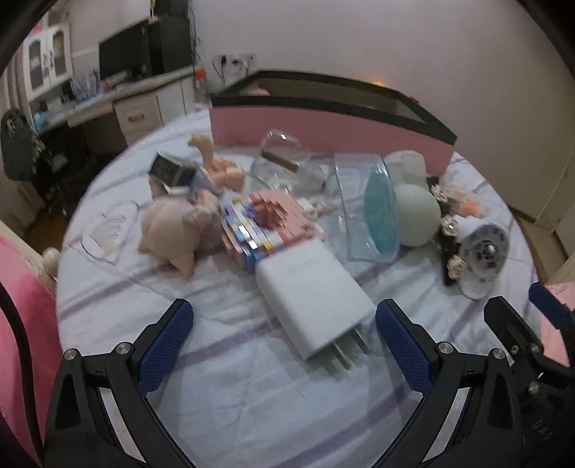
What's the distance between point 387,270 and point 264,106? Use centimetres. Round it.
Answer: 18 cm.
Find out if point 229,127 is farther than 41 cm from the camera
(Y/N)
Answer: N.
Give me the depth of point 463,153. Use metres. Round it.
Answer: 1.17 m.
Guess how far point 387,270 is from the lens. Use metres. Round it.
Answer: 0.12 m.
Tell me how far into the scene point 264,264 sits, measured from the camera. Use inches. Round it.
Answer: 4 in.
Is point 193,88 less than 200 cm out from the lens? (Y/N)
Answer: Y.
